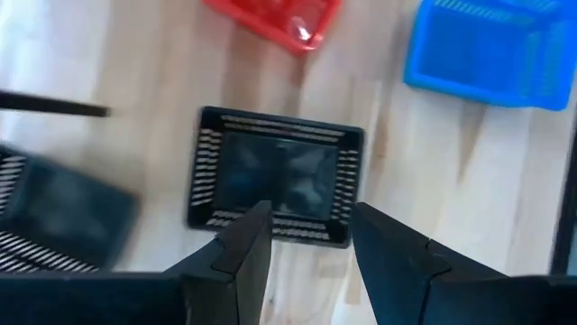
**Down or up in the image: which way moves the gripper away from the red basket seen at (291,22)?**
down

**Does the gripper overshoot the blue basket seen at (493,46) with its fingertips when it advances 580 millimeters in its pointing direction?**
yes

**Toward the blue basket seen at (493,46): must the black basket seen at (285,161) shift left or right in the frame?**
right

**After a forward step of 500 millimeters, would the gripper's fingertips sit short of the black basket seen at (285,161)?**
no

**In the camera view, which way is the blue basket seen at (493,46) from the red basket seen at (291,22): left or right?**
right

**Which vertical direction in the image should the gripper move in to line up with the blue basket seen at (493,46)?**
up

